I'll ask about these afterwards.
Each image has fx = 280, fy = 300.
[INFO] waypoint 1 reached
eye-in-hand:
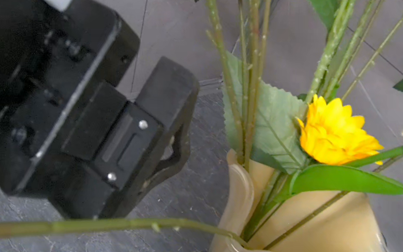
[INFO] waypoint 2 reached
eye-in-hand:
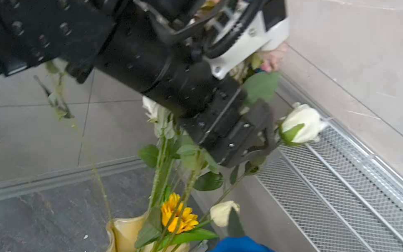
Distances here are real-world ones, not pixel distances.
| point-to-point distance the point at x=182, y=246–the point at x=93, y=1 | 37 cm |
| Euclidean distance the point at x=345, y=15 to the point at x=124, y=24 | 46 cm |
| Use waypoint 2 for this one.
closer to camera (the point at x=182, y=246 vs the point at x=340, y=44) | The point at x=182, y=246 |
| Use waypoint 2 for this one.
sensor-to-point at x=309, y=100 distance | 57 cm |
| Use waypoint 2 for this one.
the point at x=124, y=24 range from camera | 20 cm |
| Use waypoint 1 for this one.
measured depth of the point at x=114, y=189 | 10 cm |
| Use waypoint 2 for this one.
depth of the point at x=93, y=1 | 18 cm |
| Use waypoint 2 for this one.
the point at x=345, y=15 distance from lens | 52 cm |
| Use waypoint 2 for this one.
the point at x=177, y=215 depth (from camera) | 42 cm |
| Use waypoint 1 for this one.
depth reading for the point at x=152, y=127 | 10 cm |
